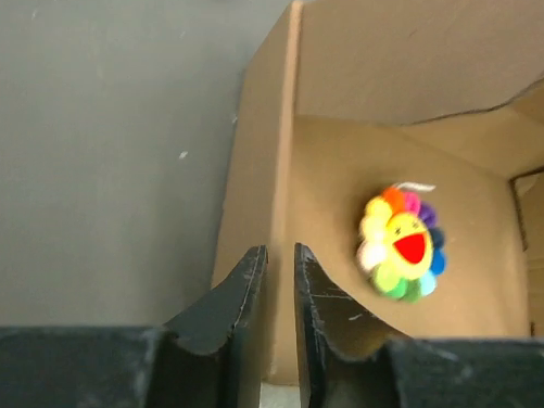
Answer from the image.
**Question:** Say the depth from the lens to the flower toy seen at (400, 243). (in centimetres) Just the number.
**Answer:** 24.9

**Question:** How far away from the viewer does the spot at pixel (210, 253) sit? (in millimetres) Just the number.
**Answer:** 214

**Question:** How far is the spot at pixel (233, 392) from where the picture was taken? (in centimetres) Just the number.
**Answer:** 6.5

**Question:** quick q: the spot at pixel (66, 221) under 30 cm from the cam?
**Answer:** yes

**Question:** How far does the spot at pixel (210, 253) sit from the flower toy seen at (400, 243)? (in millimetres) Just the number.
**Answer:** 112

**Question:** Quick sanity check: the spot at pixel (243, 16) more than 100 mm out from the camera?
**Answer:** yes

